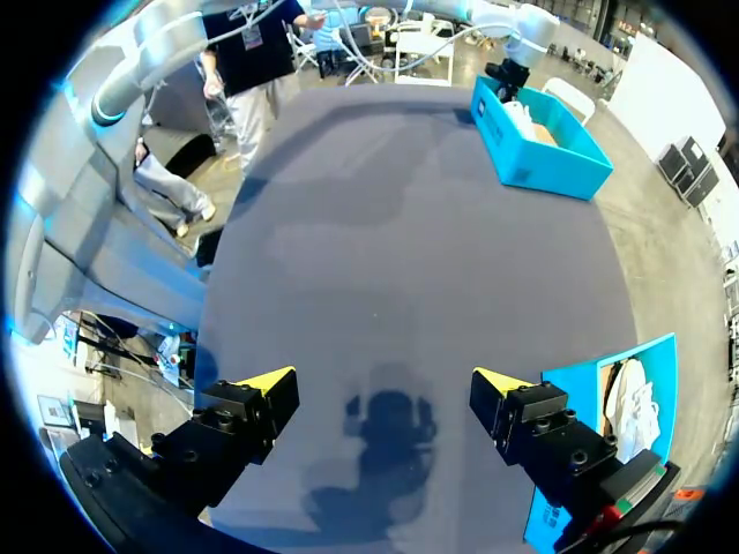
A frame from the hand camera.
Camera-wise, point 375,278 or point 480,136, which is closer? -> Point 375,278
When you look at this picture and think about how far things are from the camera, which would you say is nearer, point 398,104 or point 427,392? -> Point 427,392
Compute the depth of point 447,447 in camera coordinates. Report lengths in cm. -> 30.3 centimetres
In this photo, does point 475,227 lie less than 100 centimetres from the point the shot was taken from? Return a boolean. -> True
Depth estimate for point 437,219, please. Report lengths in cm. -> 45.0 centimetres
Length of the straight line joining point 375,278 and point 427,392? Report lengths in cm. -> 20.4 centimetres
